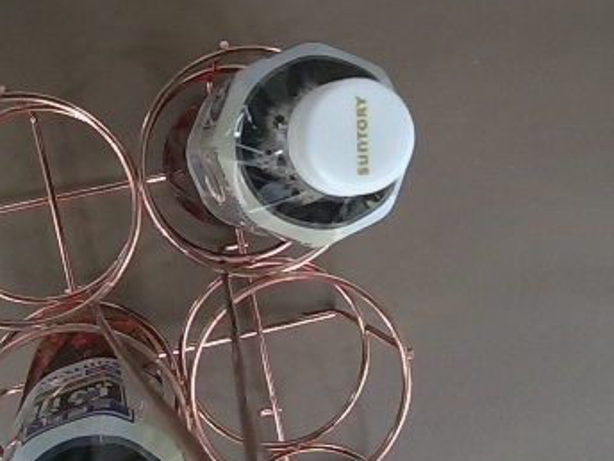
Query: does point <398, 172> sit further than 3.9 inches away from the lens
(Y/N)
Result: Y
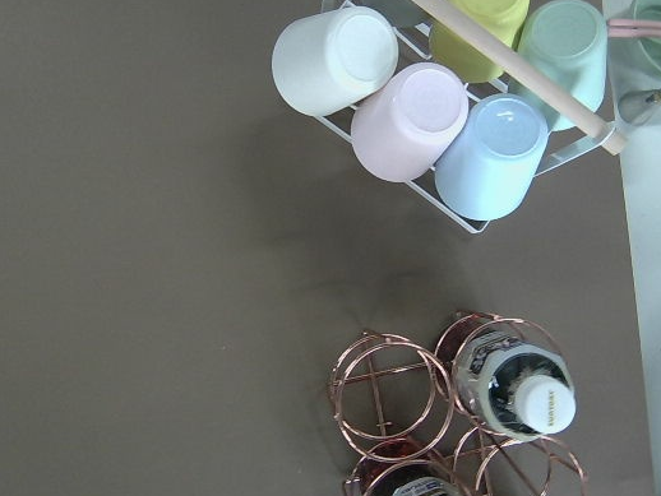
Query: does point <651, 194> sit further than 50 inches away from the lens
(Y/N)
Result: N
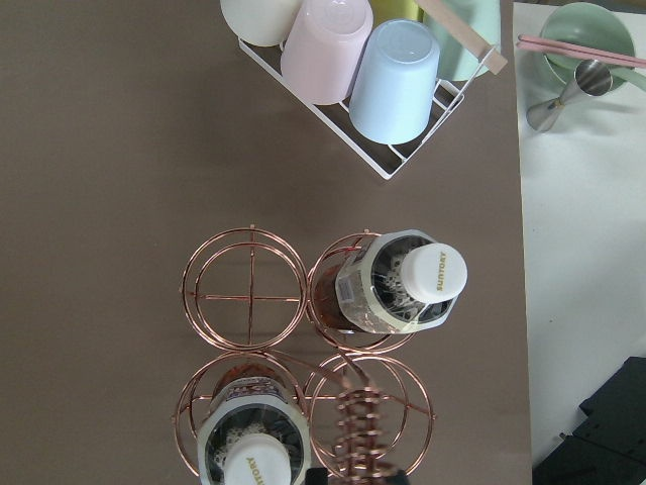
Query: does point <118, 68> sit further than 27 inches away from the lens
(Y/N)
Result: N
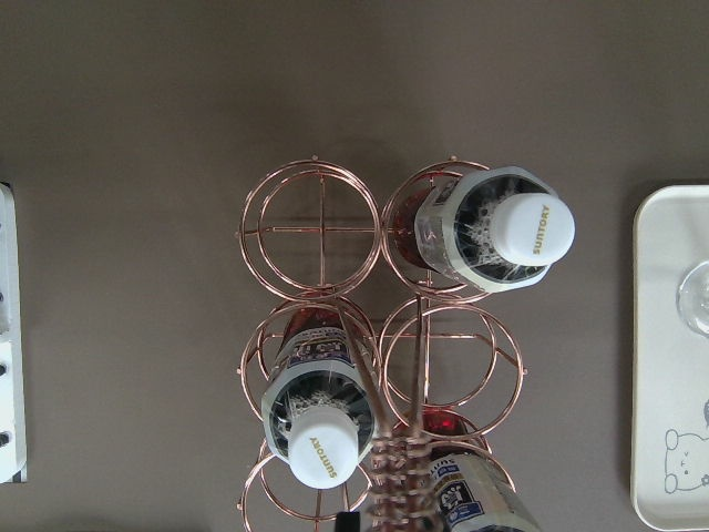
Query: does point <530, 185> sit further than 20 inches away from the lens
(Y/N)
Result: N
